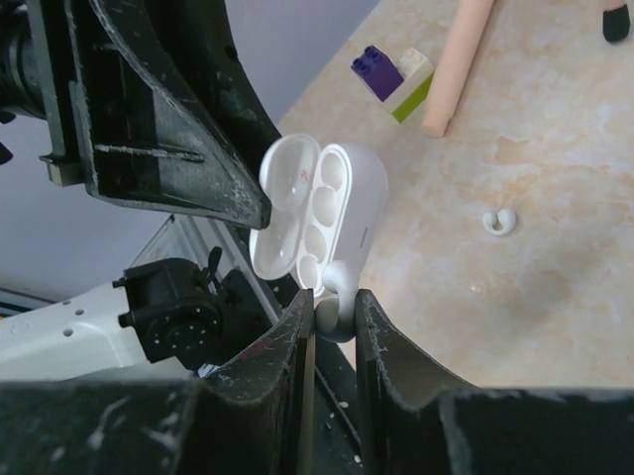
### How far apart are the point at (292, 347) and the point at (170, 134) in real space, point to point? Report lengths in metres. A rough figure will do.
0.12 metres

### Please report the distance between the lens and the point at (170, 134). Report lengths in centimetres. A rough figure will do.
18 centimetres

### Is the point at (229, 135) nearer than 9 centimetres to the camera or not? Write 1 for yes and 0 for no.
0

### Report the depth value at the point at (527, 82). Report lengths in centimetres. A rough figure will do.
39 centimetres

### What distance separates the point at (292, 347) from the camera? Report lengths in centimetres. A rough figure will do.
9 centimetres

